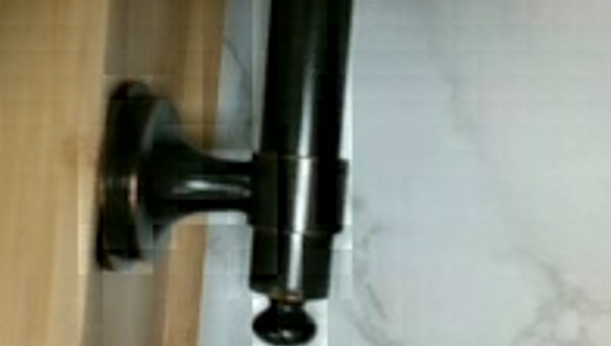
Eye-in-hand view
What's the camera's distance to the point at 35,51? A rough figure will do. 21 cm
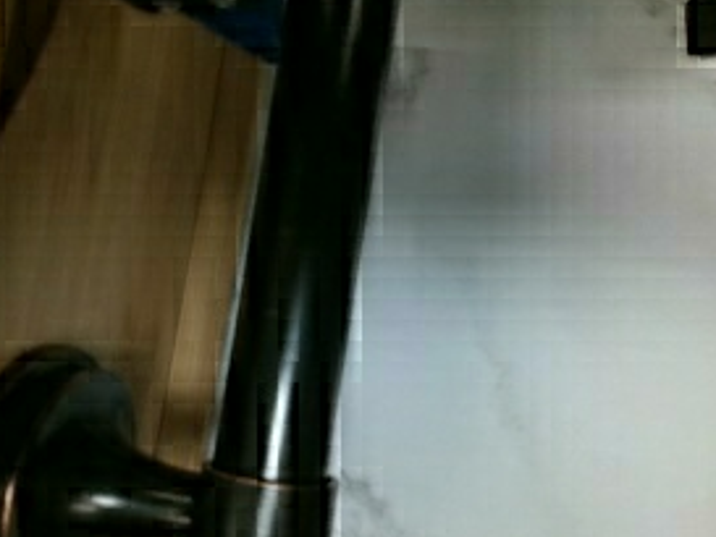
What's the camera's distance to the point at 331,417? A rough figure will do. 15 cm
